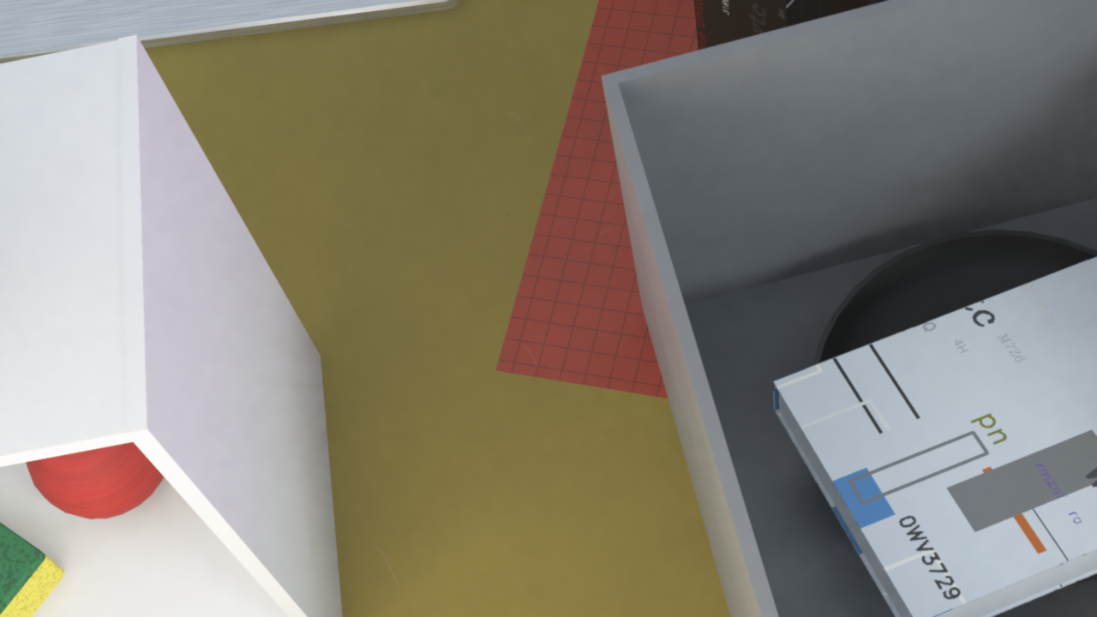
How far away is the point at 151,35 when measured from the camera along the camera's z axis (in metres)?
1.05

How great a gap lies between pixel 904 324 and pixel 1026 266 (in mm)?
70

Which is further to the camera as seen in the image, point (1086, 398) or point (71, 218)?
point (1086, 398)

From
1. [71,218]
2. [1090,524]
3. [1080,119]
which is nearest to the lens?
[71,218]

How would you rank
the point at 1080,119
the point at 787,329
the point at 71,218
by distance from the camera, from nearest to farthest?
the point at 71,218
the point at 1080,119
the point at 787,329

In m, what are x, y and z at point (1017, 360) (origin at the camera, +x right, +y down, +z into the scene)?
(0.223, 0.025, 0.789)

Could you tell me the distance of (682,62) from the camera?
72.7cm

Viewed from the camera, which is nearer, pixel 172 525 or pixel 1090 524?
pixel 1090 524

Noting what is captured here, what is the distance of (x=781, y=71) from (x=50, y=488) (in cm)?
42.5

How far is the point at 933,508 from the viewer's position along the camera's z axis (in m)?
0.74

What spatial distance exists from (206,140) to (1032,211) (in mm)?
489

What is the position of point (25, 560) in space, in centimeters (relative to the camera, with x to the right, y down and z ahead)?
(-27.0, 13.0, 85.6)

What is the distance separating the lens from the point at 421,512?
2.898 feet

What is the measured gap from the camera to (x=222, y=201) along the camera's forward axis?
0.77 meters

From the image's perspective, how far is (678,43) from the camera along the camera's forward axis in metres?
1.00

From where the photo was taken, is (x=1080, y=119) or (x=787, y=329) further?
(x=787, y=329)

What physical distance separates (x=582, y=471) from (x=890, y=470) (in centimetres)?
18.5

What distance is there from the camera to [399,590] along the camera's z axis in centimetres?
86.4

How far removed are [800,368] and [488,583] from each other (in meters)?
0.20

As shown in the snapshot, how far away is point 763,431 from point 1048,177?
20.4cm

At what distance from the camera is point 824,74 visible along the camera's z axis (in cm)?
75.5

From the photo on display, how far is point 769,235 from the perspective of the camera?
87.0 centimetres

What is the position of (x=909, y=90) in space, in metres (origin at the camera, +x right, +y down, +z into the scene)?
(0.170, -0.103, 0.782)
